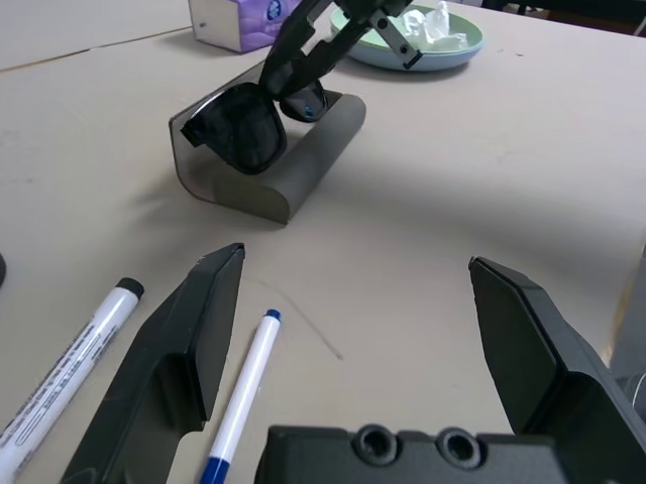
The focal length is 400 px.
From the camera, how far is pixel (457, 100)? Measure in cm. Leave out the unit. 41.9
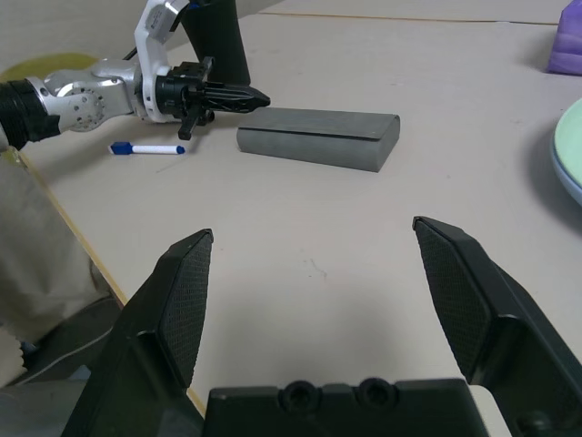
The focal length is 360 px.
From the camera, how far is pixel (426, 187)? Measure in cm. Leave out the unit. 33.1
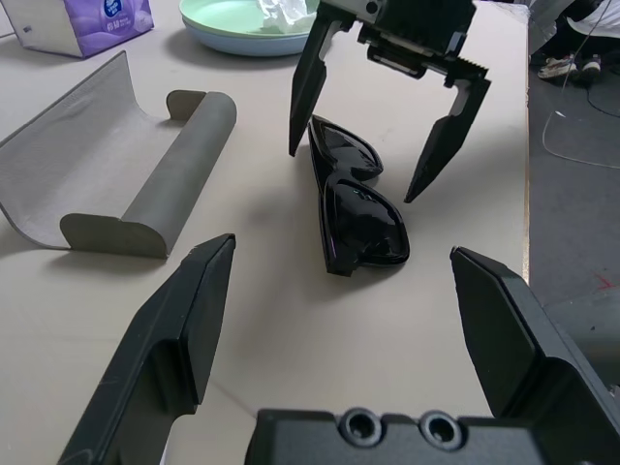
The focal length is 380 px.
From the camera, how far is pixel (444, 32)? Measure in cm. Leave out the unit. 19.5
